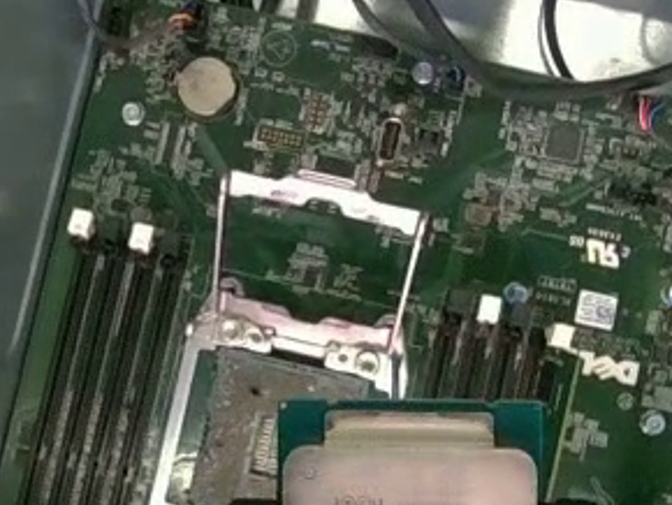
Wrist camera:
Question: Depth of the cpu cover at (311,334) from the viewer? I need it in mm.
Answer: The camera is 306mm from the cpu cover at (311,334).

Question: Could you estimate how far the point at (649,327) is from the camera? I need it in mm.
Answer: Roughly 309mm from the viewpoint.

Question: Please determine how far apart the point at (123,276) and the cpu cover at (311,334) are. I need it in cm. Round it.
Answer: About 7cm.

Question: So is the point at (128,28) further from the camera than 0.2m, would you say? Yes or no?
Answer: Yes

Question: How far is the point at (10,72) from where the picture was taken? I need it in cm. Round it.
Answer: About 25cm from the camera.

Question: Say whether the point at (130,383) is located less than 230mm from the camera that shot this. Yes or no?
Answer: No

